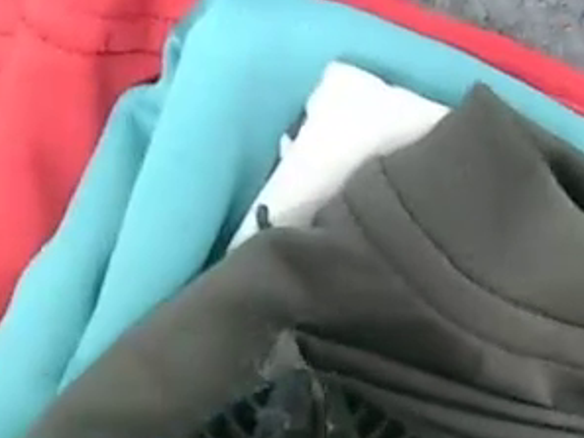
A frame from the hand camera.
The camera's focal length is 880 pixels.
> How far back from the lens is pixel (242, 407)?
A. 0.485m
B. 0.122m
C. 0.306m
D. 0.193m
B
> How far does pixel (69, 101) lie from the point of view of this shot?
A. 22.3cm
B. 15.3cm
B
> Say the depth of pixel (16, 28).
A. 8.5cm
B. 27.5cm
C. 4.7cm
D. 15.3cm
D
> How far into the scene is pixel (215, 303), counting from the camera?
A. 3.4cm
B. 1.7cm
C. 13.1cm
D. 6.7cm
C
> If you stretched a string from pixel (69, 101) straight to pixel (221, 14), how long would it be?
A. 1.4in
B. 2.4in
A
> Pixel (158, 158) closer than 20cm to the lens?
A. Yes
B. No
A
